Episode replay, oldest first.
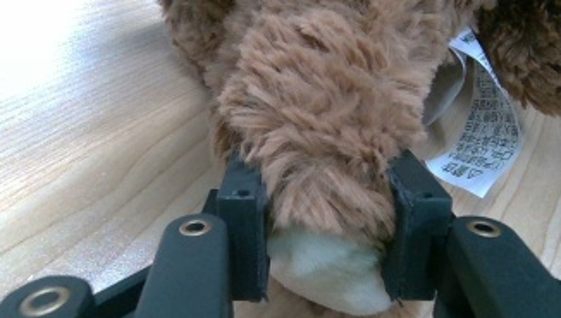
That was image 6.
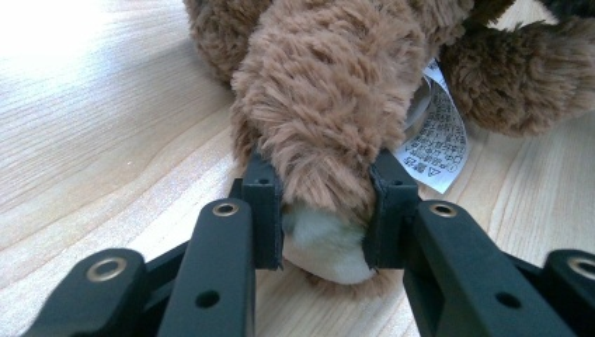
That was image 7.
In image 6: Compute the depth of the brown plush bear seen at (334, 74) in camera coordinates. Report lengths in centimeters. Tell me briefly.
About 8.7 centimeters.
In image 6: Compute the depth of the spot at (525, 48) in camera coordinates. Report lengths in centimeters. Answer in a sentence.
I'd say 14.7 centimeters.
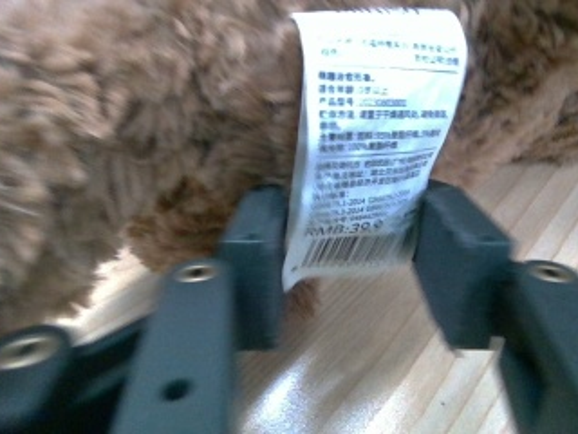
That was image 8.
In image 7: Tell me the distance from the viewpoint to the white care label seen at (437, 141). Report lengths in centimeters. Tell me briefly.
Looks like 17.0 centimeters.
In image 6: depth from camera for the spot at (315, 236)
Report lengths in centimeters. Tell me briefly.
Depth: 8.4 centimeters.
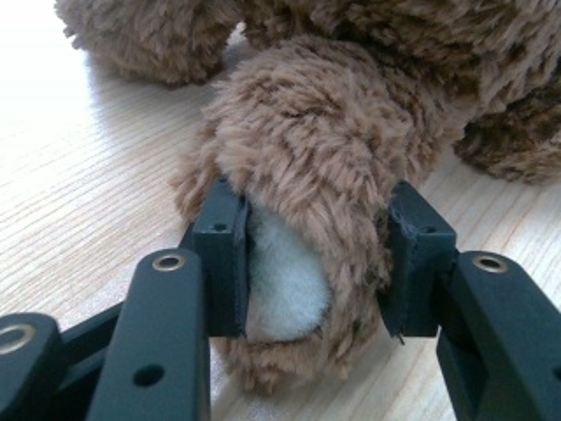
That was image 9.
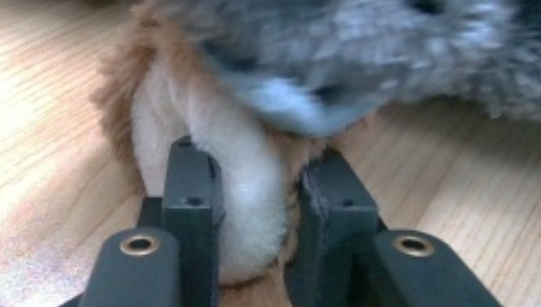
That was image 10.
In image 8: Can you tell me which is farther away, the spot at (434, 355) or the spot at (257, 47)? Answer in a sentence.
The spot at (434, 355) lies farther out.
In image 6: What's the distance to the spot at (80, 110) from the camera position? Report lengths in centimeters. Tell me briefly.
Somewhere near 15.1 centimeters.
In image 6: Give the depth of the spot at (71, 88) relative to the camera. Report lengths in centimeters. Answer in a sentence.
It's roughly 15.7 centimeters from the lens.
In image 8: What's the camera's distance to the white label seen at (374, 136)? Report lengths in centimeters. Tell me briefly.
Around 8.9 centimeters.
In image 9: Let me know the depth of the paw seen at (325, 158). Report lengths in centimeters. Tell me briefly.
Approximately 8.8 centimeters.
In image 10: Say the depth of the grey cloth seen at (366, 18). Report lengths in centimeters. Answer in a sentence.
The grey cloth seen at (366, 18) sits about 8.7 centimeters away.
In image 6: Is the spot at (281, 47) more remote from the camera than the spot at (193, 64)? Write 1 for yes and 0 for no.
0
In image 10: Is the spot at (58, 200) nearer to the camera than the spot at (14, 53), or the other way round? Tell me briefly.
The spot at (58, 200).
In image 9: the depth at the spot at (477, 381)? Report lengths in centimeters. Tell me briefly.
6.6 centimeters or so.
